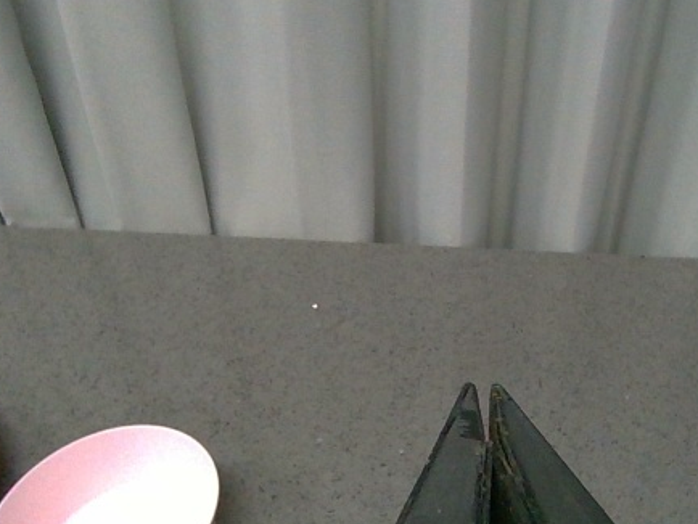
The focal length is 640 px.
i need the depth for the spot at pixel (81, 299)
62.4 centimetres
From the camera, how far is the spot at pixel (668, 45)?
57.2 centimetres
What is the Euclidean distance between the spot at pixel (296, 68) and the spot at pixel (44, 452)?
37.2 centimetres
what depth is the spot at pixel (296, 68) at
59.1 centimetres
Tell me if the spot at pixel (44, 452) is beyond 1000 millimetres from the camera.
no
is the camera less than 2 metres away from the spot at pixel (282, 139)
yes
